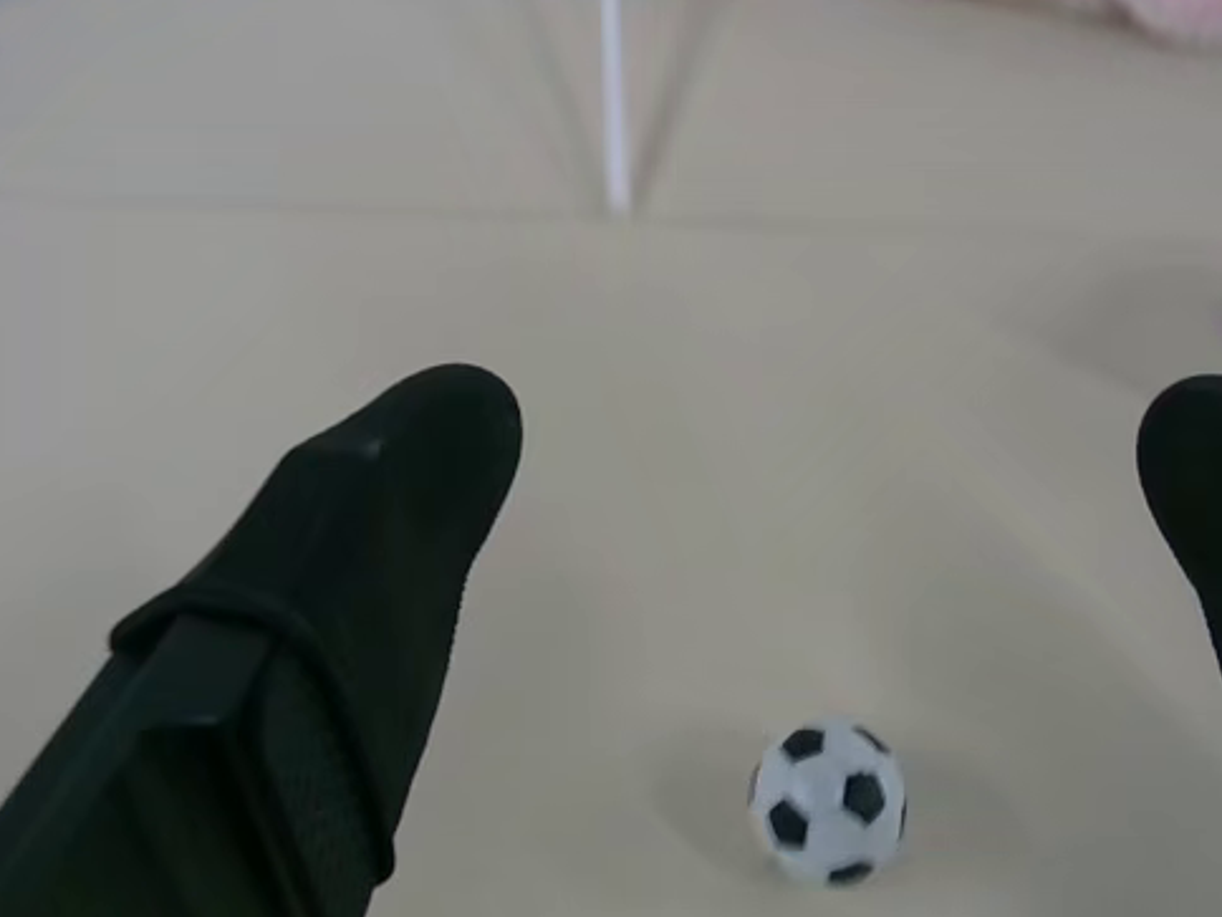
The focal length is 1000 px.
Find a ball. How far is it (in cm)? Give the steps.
Position in the image: (831, 799)
Endpoints: (826, 723), (826, 885)
Size in the image = 885 - 723 = 162 px
True size ~ 2.3 cm
Depth = focal length * true size / size in the image = 1000 * 2.3 / 162 = 14.2 cm
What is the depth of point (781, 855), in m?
0.145
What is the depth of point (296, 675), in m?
0.062
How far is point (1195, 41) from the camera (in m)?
0.451
